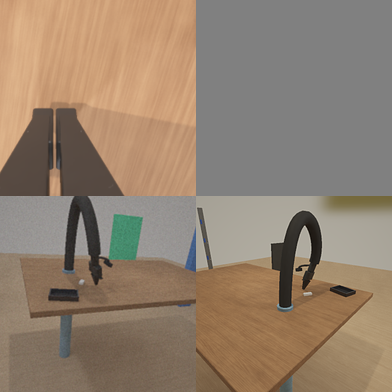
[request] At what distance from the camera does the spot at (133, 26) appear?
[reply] Approx. 12.1cm
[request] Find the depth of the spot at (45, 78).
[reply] Approx. 12.8cm
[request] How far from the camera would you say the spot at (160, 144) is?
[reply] Approx. 13.6cm
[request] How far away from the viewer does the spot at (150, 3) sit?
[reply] Approx. 11.8cm
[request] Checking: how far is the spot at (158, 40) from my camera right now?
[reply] Approx. 12.2cm
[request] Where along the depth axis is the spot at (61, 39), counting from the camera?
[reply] Approx. 12.3cm
